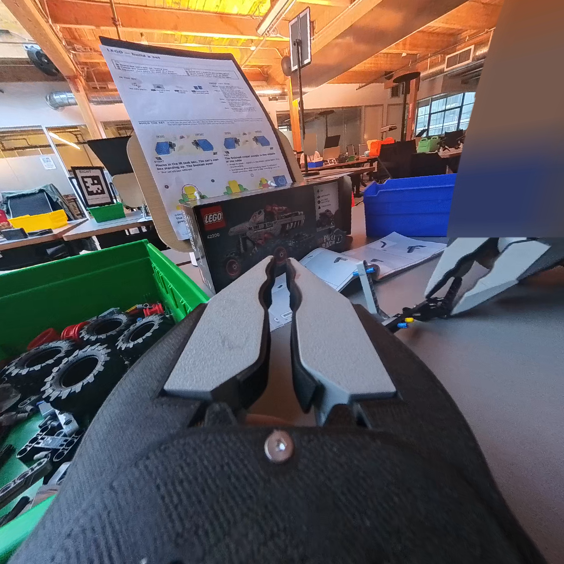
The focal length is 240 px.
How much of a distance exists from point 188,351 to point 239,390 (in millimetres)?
21

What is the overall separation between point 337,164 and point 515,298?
496.6cm

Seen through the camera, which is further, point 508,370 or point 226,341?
point 508,370

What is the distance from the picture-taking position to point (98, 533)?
3.9 centimetres

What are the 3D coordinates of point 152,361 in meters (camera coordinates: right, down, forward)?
(-0.040, 0.024, 0.072)

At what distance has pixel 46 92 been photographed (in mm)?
4709

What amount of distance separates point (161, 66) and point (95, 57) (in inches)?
253.68

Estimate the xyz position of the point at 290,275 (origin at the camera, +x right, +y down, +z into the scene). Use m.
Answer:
(0.004, -0.004, 0.122)

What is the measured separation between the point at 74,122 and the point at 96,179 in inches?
188.96

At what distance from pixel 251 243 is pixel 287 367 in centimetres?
20.5

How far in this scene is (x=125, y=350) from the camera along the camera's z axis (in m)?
0.230

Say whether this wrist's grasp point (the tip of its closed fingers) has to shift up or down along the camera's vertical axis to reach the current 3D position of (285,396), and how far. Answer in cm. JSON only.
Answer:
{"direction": "down", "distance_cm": 11.2}

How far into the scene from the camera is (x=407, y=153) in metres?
3.537

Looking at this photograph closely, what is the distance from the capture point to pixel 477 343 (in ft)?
0.742

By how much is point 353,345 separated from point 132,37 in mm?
6689

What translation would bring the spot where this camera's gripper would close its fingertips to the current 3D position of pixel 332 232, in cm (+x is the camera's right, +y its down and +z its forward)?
(9.6, -7.9, 29.6)

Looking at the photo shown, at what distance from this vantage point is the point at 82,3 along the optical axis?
3480mm

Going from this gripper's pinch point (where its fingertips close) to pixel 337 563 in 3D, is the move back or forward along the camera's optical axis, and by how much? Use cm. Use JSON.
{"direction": "back", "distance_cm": 11.5}

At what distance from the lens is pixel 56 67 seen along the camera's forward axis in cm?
389.9

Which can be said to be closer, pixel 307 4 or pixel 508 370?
pixel 508 370

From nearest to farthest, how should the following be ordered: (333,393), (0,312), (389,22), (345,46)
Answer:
(333,393), (0,312), (389,22), (345,46)

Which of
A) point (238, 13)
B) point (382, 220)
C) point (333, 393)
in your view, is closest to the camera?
point (333, 393)

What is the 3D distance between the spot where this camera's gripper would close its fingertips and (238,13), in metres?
6.415

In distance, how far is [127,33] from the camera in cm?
418.4

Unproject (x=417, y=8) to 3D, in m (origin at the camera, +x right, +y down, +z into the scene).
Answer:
(1.959, -3.946, 3.412)

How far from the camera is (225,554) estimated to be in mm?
37

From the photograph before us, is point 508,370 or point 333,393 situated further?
point 508,370
